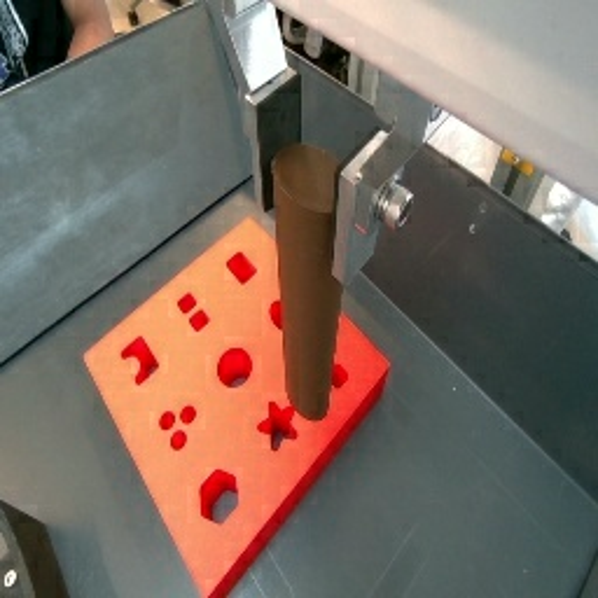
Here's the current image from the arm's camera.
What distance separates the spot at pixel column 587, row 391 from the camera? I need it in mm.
That's 327 millimetres.

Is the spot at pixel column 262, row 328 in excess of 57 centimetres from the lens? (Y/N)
N

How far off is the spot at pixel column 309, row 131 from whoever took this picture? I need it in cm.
Looks like 49.2 centimetres.

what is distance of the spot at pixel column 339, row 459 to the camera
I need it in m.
The depth is 0.374 metres.

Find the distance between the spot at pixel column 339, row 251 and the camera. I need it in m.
It's about 0.126 metres away.

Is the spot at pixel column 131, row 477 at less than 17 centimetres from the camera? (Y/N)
N

